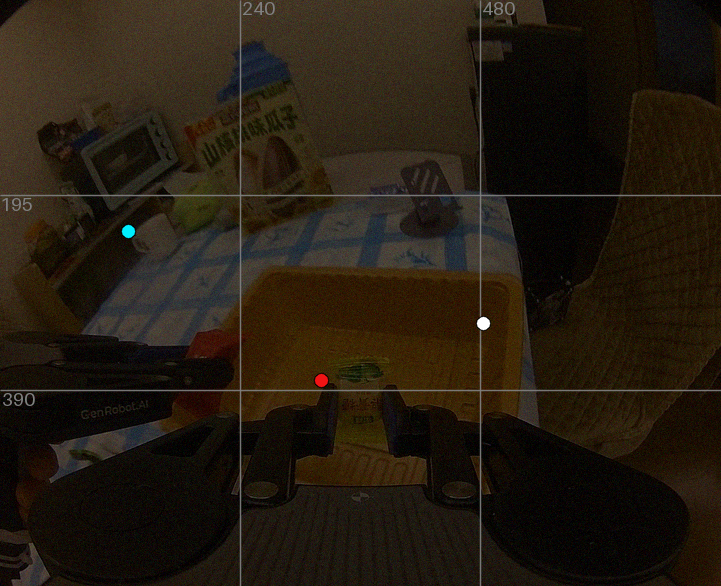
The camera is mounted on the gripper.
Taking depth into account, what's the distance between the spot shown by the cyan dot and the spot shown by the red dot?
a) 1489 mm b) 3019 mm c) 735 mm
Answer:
a
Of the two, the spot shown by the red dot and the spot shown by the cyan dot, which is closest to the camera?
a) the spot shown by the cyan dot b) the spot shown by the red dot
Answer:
b
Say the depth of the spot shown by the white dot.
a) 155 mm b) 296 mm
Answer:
b
